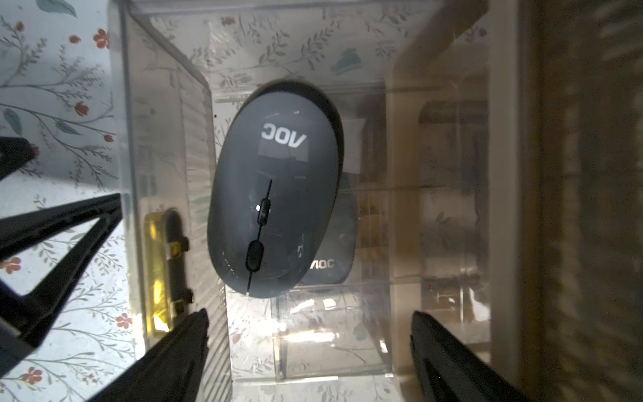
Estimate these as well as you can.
- Do you know how far the fingertips are from the black mouse located at column 273, row 119?
- 89 mm
